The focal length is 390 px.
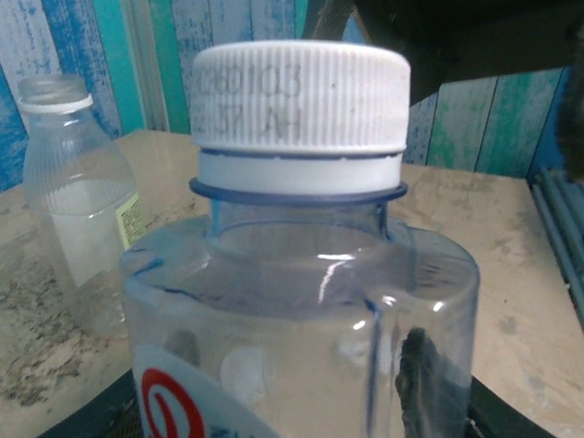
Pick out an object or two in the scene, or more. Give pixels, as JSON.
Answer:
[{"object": "blue bottle", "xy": [301, 307]}]

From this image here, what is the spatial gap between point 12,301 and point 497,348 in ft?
1.394

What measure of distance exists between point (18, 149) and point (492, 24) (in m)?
0.653

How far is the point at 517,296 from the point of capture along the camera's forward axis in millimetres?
358

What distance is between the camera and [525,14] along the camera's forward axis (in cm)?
11.8

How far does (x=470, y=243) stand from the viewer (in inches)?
17.08

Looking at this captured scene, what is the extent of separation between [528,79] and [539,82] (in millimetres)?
15

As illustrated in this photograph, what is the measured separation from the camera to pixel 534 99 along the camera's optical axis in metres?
0.572

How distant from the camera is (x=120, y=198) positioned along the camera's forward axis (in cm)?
27.0

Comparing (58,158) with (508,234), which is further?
(508,234)

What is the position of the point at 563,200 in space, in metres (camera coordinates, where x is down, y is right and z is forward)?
(-0.025, 0.370, 0.521)

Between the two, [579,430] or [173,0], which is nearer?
[579,430]

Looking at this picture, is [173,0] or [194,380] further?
[173,0]

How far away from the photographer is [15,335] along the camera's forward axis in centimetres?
32.0

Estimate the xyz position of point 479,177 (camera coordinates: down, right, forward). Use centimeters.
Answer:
(-6.2, 28.4, 58.2)

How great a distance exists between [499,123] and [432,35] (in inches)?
21.59

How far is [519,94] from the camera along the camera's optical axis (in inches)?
22.70

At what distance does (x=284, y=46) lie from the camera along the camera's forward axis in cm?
4.3
